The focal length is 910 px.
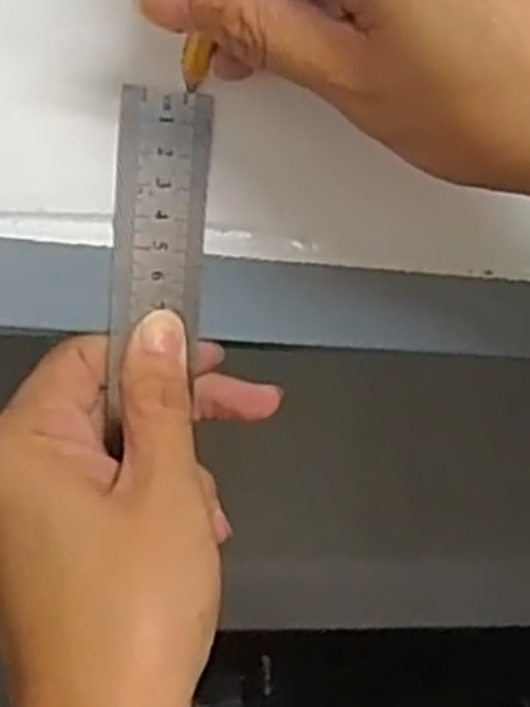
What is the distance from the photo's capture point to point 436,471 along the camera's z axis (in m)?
2.560

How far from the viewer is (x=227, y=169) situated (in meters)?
0.306

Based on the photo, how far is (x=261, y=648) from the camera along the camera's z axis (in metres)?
2.712

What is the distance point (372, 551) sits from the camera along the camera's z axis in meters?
2.644

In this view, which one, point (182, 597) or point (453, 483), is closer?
point (182, 597)

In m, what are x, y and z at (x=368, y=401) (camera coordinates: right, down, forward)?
(0.300, 0.138, 2.609)

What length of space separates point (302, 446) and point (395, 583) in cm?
48.7

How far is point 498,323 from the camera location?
334mm

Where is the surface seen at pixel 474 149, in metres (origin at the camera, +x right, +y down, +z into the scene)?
(0.052, -0.050, 0.220)

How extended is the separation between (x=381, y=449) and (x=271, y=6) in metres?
2.430

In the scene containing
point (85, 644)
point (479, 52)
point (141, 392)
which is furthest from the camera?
point (141, 392)

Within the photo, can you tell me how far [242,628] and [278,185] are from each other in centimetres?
243.4

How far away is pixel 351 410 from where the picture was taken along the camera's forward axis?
104.39 inches

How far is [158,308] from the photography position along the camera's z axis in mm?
306

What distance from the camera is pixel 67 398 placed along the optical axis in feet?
0.955

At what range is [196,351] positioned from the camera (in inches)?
12.29

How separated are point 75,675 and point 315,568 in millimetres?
2530

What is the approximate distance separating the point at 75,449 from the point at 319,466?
2.470 m

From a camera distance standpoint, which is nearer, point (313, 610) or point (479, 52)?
point (479, 52)

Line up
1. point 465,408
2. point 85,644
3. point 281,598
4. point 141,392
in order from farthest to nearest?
point 281,598 → point 465,408 → point 141,392 → point 85,644

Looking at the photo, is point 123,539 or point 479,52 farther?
point 123,539

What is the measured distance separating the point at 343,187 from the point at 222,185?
42 millimetres

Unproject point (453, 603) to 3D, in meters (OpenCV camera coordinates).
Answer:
(0.544, 0.724, 2.567)
